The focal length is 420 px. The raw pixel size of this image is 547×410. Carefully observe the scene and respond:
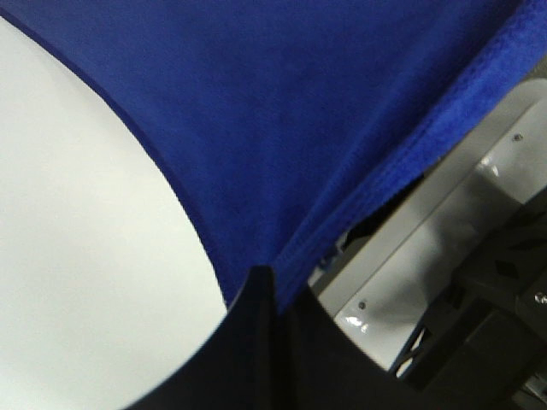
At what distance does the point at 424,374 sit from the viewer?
15.63 inches

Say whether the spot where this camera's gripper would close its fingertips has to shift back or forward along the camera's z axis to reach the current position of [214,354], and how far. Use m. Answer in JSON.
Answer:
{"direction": "back", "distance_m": 0.046}

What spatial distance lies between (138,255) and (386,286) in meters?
0.323

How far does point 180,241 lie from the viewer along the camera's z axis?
1.091ft

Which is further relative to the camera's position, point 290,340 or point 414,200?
point 414,200

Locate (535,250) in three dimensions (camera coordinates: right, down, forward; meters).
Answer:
(0.232, 0.057, 0.375)

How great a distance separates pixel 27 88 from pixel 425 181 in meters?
0.419

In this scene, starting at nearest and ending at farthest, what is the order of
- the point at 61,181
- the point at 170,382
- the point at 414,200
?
1. the point at 170,382
2. the point at 61,181
3. the point at 414,200

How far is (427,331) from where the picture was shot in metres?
0.478

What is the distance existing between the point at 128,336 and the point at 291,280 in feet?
0.920

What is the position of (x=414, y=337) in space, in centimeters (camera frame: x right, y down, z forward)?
(16.0, 17.0, 47.8)

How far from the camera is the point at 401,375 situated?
42.0 centimetres

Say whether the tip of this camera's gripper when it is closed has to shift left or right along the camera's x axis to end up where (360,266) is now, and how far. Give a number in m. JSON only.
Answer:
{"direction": "right", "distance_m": 0.109}

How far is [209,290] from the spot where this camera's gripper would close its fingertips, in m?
0.231

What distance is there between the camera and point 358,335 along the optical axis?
0.535 m

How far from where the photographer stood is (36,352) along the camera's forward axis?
13.15 inches

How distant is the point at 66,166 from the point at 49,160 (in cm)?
1.2

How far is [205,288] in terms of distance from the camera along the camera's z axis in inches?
13.36

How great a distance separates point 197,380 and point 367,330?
51.0 centimetres

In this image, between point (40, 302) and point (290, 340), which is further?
point (40, 302)

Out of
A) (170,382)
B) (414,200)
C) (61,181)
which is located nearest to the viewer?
(170,382)

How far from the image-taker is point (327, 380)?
6.7cm

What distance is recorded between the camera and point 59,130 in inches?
12.36

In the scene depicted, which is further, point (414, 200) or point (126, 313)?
point (414, 200)

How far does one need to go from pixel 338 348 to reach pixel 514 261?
38.3 cm

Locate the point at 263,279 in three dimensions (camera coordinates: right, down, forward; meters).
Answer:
(-0.002, 0.023, 0.106)

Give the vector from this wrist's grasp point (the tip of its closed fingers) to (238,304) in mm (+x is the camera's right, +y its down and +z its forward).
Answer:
(-7, -6, -27)
